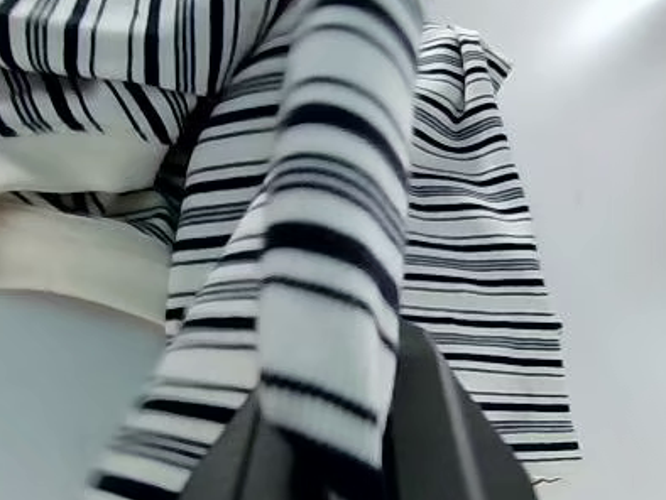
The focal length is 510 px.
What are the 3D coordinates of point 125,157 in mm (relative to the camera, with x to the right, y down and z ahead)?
(-59, -26, 155)

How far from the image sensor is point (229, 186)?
0.498 ft

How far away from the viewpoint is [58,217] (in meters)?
0.161

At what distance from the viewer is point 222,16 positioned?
137mm

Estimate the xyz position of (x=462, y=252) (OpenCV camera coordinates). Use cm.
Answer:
(5.5, 0.1, 21.4)

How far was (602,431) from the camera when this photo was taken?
0.784 ft

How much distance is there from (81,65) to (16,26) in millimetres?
21

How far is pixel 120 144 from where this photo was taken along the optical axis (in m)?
0.153

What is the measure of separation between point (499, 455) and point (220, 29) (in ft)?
0.403

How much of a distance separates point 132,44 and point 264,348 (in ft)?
0.346

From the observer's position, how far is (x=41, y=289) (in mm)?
162

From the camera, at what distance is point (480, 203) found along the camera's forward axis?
0.739 ft

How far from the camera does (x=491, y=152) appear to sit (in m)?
0.239

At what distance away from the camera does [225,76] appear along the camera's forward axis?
0.144m

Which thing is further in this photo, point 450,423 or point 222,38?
point 222,38

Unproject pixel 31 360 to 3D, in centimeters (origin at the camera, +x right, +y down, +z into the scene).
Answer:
(-8.6, 3.2, 15.5)

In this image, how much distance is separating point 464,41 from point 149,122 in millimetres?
184

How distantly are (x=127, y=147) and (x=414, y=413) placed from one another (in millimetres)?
123

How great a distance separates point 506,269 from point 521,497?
168 mm
